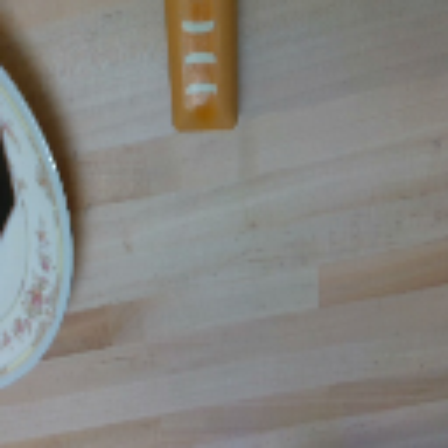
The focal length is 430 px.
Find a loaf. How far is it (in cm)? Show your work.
Position in the image: (201, 64)
Endpoints: (169, 66), (236, 66)
Size in pixels = 236 - 169 = 67 px
True size ≈ 4.6 cm
Distance from the camera = focal length × true size / size in pixels = 430 × 4.6 / 67 = 29.5 cm
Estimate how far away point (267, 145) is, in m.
0.34
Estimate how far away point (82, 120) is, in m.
0.33
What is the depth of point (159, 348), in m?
0.42
